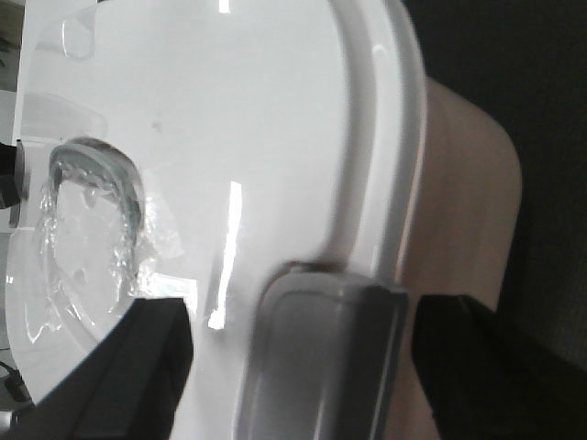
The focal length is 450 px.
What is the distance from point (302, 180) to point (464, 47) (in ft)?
0.581

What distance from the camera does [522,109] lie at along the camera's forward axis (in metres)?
0.216

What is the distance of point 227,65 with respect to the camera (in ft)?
0.449

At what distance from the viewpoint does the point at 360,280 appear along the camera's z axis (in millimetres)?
97

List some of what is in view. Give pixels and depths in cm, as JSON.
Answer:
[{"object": "grey latch", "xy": [330, 358], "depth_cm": 9.3}]

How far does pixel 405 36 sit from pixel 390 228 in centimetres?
4.2

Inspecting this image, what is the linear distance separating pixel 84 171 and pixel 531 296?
0.697ft

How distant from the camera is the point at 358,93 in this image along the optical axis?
0.101m

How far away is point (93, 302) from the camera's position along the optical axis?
0.712 ft

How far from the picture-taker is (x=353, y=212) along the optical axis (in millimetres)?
102

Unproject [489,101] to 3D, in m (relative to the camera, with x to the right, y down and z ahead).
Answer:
(0.098, -0.052, 0.231)

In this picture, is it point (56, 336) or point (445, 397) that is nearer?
point (445, 397)

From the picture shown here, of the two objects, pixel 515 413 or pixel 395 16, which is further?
pixel 395 16

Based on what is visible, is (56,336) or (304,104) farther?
(56,336)

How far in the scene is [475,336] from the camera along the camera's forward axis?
9.0 centimetres

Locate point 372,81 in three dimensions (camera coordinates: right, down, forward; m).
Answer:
(0.018, -0.028, 0.101)

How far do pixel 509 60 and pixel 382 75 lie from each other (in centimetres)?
15.7

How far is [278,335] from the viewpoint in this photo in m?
0.104
